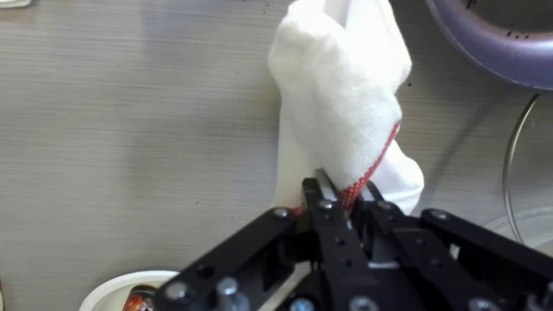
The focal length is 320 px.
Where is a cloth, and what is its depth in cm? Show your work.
Pixel: (340, 66)
Edges: (343, 27), (348, 210)
Apparent size = sqrt((348 - 343)^2 + (210 - 27)^2) = 183 px
True size ≈ 8.3 cm
Depth = focal length * true size / apparent size = 320 * 8.3 / 183 = 14.5 cm
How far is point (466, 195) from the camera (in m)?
0.353
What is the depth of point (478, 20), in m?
0.271
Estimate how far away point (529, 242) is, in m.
0.379
